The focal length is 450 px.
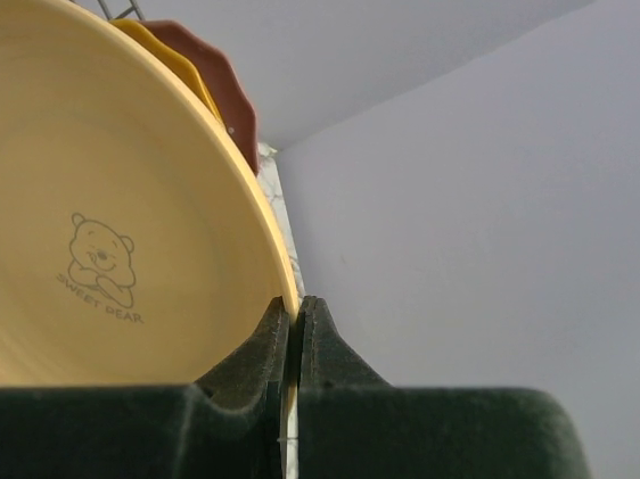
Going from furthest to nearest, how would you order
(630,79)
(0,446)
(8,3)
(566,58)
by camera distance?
(566,58) → (630,79) → (8,3) → (0,446)

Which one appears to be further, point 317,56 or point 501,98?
point 501,98

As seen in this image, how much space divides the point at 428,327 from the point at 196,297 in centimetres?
61.7

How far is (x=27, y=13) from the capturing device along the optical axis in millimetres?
123

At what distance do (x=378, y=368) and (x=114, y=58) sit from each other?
70.3 centimetres

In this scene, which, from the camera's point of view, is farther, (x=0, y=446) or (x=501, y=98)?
(x=501, y=98)

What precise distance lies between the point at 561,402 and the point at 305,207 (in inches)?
20.98

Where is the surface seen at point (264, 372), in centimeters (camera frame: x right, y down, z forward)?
(-1.1, 2.6, 8.5)

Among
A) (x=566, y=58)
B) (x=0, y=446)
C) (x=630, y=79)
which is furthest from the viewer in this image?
(x=566, y=58)

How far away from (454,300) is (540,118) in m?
0.32

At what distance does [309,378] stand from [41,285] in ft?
0.48

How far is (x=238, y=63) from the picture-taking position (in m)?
0.64

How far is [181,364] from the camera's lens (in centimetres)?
17.5

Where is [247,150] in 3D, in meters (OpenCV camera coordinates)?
(-0.063, -0.078, 0.392)

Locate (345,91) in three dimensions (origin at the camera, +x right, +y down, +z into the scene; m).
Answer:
(0.044, -0.254, 0.769)

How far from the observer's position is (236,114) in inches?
15.17

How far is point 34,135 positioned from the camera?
0.501ft

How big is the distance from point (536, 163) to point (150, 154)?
2.215ft

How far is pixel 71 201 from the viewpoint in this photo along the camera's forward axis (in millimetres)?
160

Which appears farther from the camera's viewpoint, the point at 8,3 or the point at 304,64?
the point at 304,64

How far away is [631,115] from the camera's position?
635 mm

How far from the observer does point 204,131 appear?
0.12m

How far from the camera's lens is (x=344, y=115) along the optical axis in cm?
84.0
